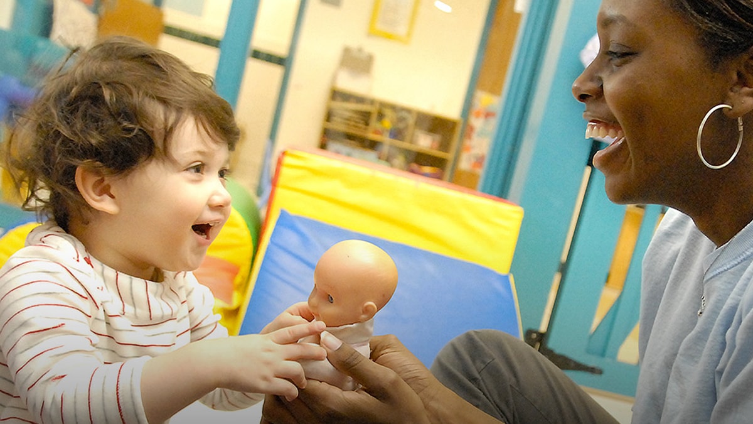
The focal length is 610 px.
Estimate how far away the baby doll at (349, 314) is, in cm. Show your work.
Opposite edges: (367, 241), (321, 382)
Physical size ≈ 13.5 cm
Size in pixels = √((367 - 321)² + (382 - 241)²) = 148 px
Depth = focal length · physical size / size in pixels = 610 · 13.5 / 148 = 55.6 cm
